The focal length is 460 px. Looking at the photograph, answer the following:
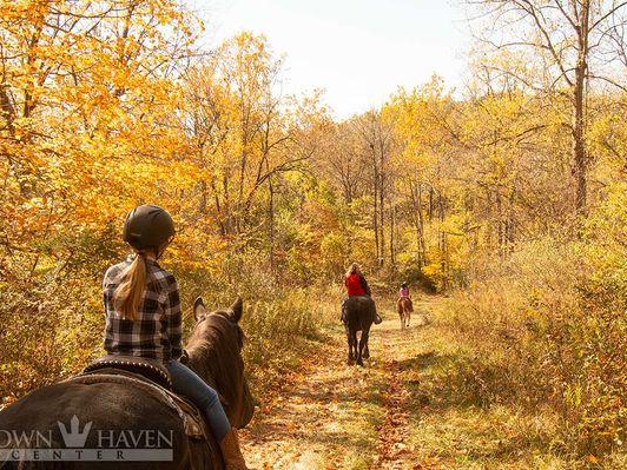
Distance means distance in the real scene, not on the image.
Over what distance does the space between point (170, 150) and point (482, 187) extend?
17.5m

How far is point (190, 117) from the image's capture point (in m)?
17.5

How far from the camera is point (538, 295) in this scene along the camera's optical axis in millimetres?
8193

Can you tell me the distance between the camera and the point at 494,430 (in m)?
6.55

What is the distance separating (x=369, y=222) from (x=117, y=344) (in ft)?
122

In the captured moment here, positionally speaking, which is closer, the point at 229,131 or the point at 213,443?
the point at 213,443

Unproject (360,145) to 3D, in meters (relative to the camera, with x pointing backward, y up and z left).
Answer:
(-36.79, 7.22, -3.74)

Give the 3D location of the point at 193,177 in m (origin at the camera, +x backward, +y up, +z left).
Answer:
(-8.77, 1.12, 2.32)

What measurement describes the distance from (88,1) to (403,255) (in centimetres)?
3123

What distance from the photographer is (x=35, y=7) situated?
19.1 ft

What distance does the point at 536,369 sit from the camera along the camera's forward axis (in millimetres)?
7242

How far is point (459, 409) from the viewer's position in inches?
298

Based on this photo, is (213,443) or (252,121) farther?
(252,121)

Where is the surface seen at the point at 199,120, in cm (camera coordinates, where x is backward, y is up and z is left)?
(-1912, 482, 480)

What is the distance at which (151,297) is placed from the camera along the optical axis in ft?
9.58

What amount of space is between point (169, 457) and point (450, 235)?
34165 millimetres

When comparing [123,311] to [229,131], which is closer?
[123,311]

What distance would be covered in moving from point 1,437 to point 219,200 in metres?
17.9

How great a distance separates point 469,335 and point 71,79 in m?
10.4

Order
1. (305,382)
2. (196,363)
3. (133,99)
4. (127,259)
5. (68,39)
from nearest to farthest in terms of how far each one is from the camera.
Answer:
(127,259), (196,363), (68,39), (133,99), (305,382)

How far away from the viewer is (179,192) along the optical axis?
14315 mm

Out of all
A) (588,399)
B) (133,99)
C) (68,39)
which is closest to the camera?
(588,399)

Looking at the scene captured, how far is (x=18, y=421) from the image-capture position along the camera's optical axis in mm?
2096
